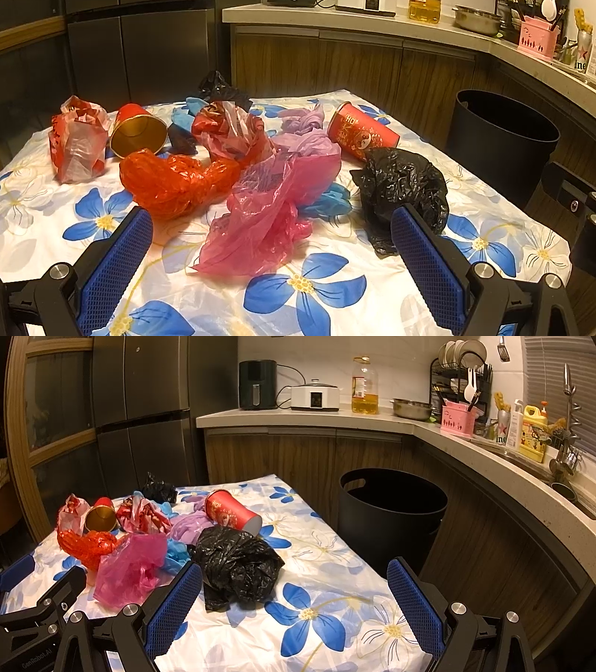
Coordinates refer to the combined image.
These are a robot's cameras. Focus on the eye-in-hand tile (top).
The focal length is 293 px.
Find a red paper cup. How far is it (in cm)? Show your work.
Location: (362, 136)
Edges: (349, 154), (373, 118)
Apparent span = √((373 − 349)² + (154 − 118)²) = 43 px
Physical span ≈ 5.5 cm
Depth = focal length × physical span / apparent span = 293 × 5.5 / 43 = 37.5 cm
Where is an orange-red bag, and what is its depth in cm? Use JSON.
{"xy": [173, 175], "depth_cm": 23.7}
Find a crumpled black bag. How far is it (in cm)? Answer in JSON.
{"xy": [405, 189], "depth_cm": 24.4}
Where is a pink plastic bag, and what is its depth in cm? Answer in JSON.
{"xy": [267, 212], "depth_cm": 20.2}
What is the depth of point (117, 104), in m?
1.078
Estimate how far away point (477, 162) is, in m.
0.376
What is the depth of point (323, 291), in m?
0.210
